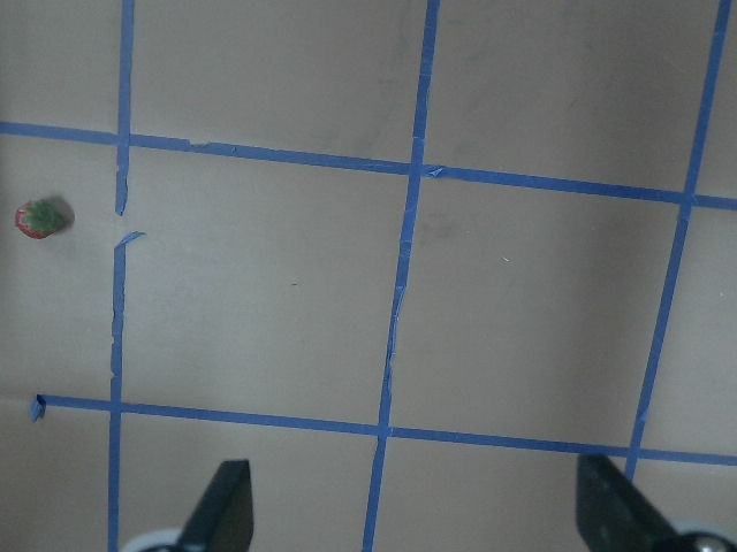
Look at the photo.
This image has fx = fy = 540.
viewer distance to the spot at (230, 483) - 131 millimetres.
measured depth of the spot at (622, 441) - 497 millimetres.
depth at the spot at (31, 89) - 430 millimetres.
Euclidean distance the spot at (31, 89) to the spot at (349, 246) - 287 millimetres.
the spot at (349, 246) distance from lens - 459 millimetres.
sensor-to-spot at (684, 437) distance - 497 millimetres.
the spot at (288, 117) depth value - 438 millimetres.
